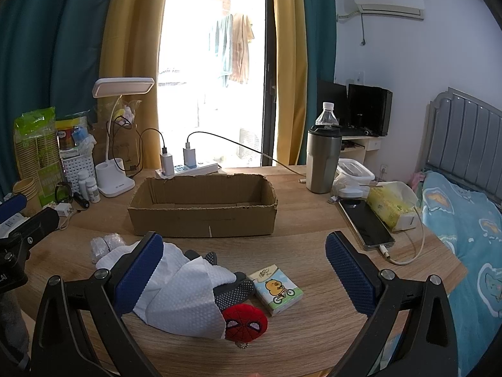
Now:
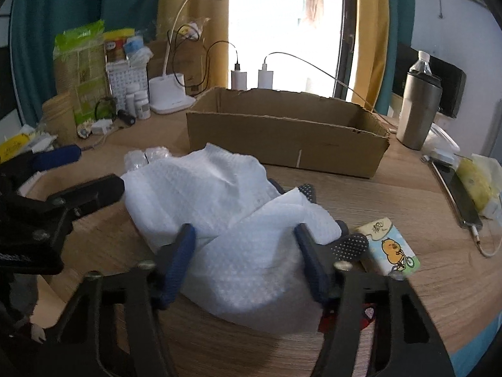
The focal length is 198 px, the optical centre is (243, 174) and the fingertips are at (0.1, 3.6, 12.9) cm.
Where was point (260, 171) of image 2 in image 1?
[178, 251]
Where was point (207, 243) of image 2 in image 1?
[157, 293]
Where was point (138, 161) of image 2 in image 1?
[101, 245]
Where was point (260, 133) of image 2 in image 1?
[178, 219]
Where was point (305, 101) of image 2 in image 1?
[215, 182]
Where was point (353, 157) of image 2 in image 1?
[250, 224]
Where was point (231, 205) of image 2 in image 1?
[164, 271]
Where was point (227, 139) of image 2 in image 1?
[158, 224]
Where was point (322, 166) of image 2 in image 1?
[229, 233]
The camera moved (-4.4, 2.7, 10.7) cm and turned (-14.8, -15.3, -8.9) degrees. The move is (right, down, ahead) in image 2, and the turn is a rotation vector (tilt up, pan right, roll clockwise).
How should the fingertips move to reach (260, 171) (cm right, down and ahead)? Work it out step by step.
Same point in image 1: (178, 251)
Lens distortion: too large to triangulate
Estimated depth ≈ 14.8 cm
Right of the camera = (x − centre x) × depth ÷ focal length = (260 − 243) × 14.8 ÷ 198 = 1.3 cm
Down from the camera = (y − centre y) × depth ÷ focal length = (171 − 174) × 14.8 ÷ 198 = -0.2 cm
Offset = (right, down, depth) − fingertips = (1.3, -0.2, 14.8) − (0.1, 3.6, 12.9) = (1.2, -3.8, 1.9) cm
Would closing now pinch that exact spot? no
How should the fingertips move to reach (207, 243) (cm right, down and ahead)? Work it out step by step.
Same point in image 1: (157, 293)
Lens distortion: too large to triangulate
Estimated depth ≈ 11.1 cm
Right of the camera ≈ -2.2 cm
Down from the camera ≈ 4.1 cm
Offset = (right, down, depth) − fingertips = (-2.2, 4.1, 11.1) − (0.1, 3.6, 12.9) = (-2.3, 0.5, -1.8) cm
Would closing now pinch that exact spot? maybe
